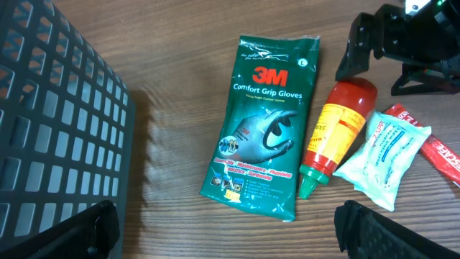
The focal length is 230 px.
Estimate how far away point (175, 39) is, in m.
0.470
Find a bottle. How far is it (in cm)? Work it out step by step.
Location: (348, 106)
Edges: (301, 180), (365, 80)
Span in pixels = √((365 − 301)² + (180 − 80)²) = 119 px
True span ≈ 15.8 cm
Depth = focal length × true span ÷ span in pixels = 230 × 15.8 ÷ 119 = 30.5 cm
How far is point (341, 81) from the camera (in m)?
0.316
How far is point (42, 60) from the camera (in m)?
0.229
